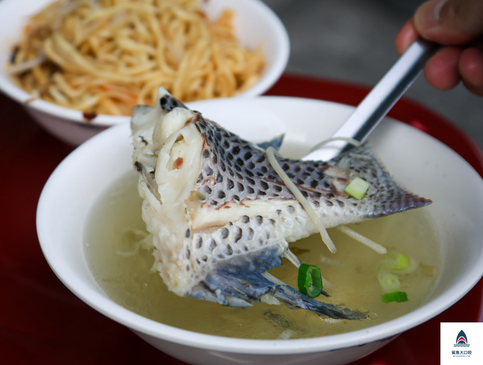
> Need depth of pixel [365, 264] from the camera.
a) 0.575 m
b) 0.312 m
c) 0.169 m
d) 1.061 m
b
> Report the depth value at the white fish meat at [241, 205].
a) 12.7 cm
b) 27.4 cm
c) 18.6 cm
b
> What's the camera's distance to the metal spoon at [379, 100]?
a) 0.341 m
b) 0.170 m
a
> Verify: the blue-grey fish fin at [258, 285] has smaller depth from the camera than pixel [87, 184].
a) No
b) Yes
b
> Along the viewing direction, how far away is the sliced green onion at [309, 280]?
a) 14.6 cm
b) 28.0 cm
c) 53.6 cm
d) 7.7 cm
b
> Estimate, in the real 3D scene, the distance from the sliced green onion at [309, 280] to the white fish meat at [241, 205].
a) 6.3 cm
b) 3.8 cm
b
